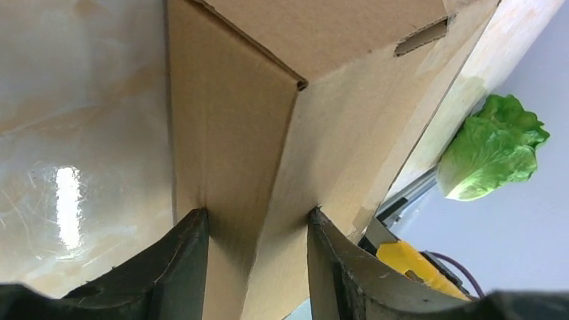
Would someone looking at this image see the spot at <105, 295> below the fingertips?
yes
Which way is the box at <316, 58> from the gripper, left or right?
right
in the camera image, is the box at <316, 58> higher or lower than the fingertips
higher
